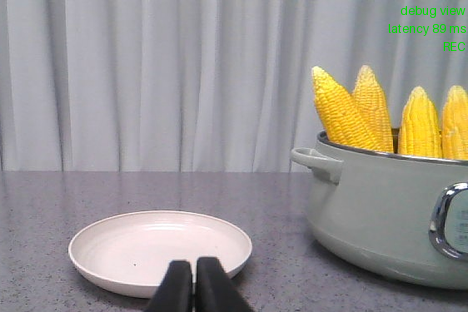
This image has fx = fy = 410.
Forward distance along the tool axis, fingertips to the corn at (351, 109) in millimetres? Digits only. 365
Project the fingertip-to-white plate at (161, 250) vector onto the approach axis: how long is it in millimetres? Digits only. 309
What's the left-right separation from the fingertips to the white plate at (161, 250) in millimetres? left 32
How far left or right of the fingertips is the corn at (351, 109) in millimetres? right 186
